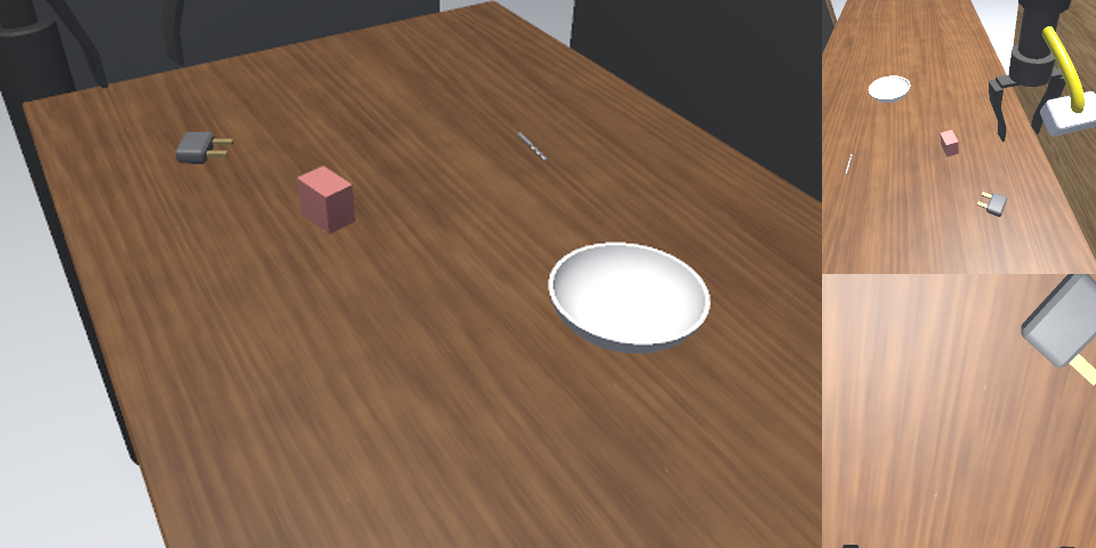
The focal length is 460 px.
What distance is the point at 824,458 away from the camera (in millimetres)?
253

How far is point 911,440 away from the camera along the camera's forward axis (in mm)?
249

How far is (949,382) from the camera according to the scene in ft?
0.779

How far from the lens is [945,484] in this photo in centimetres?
25.9

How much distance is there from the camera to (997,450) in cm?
25.2
